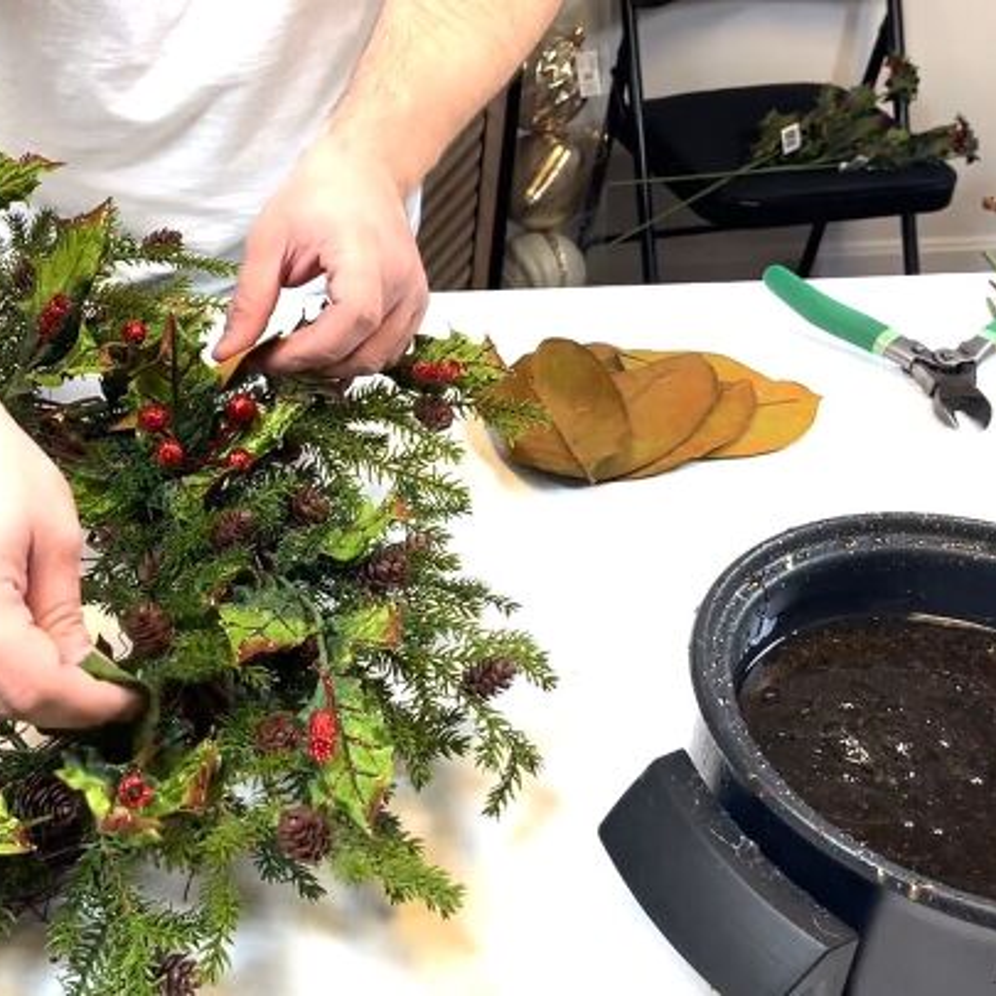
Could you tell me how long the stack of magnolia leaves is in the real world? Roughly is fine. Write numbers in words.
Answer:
Sixteen centimetres.
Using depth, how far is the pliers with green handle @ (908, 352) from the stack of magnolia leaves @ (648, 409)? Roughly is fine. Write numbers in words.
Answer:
Seventeen centimetres.
